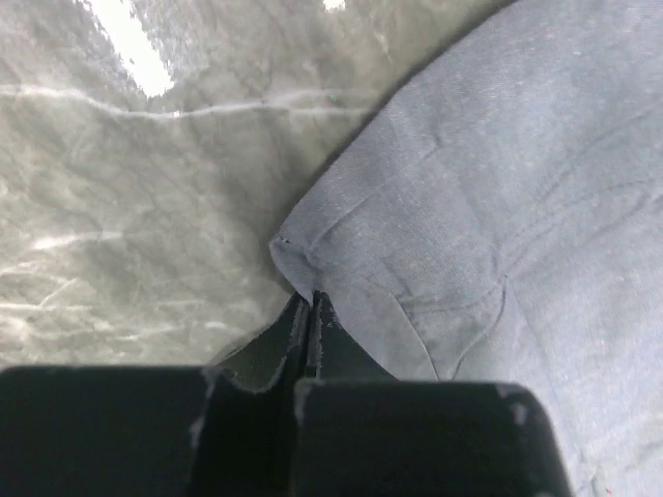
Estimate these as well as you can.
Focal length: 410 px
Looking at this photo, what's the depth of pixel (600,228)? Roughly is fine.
approx. 0.16 m
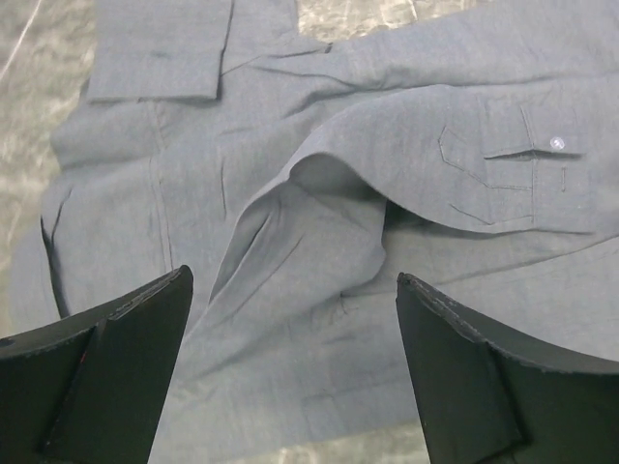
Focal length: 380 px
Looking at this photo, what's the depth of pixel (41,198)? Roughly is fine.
approx. 0.33 m
